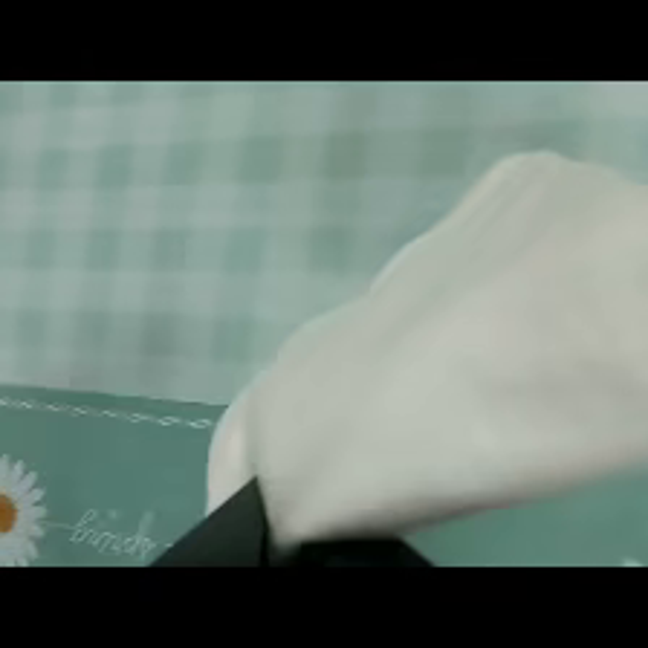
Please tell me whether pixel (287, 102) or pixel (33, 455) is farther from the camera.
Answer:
Pixel (33, 455)
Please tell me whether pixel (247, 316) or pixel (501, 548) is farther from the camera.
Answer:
Pixel (247, 316)
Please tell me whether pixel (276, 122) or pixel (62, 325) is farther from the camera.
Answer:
Pixel (62, 325)
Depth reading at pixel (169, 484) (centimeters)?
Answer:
Approx. 63.3 centimeters
